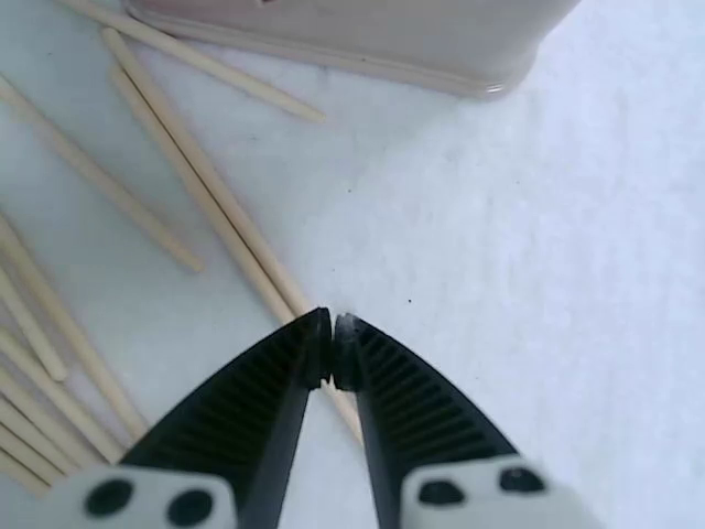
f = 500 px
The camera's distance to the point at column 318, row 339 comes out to 4.9 inches.
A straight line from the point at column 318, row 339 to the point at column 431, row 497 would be 2.2 inches long.
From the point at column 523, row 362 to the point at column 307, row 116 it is 4.5 inches.
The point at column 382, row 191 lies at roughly 7.0 inches from the camera.
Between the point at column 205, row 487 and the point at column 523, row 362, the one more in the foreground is the point at column 205, row 487.
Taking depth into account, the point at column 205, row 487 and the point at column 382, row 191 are 4.8 inches apart.
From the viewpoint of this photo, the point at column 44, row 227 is 7.0 inches away.
